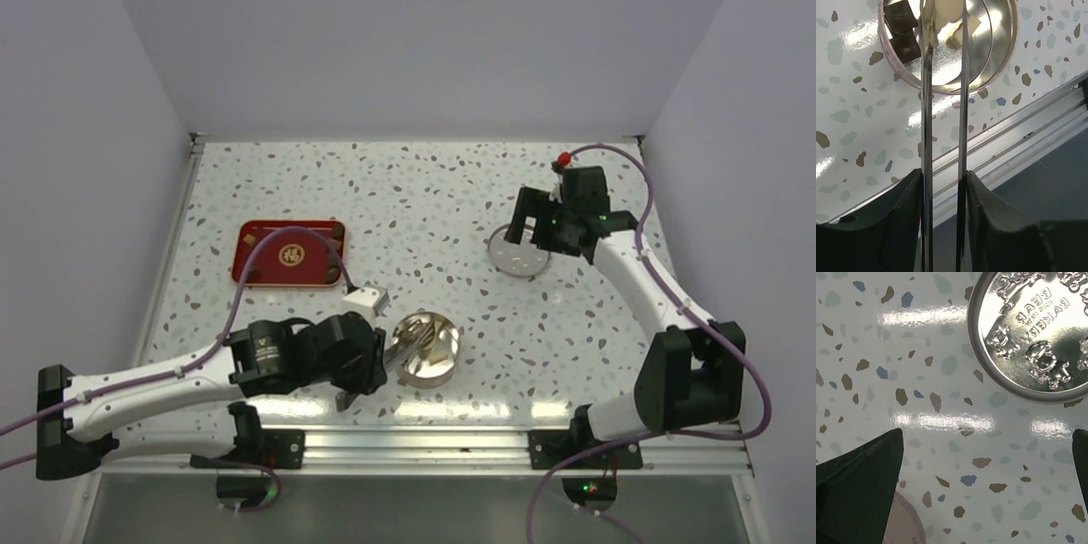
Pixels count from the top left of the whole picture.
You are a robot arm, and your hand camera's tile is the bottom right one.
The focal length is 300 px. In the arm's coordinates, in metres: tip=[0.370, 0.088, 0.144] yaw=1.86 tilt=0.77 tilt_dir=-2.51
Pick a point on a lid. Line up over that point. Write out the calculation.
Lid: at (1053, 315)
Spot straight below the gripper: (1030, 400)
Offset right in the image ~ 0.018 m
Offset up in the image ~ 0.072 m
Image right, in the arm's axes = (cos(yaw), sin(yaw)) = (cos(1.86), sin(1.86)) = (-0.285, 0.958)
Image up, in the arm's axes = (-sin(yaw), cos(yaw)) = (-0.958, -0.285)
Move = offset right * image right + offset up * image up = 0.018 * (-0.285, 0.958) + 0.072 * (-0.958, -0.285) = (-0.074, -0.003) m
New position = tip + move = (0.370, 0.088) + (-0.074, -0.003) = (0.296, 0.085) m
Distance to move = sqrt((-0.074)**2 + (-0.003)**2) = 0.074 m
Lined up before the move (within 0.02 m)? 0.074 >= 0.02, so no
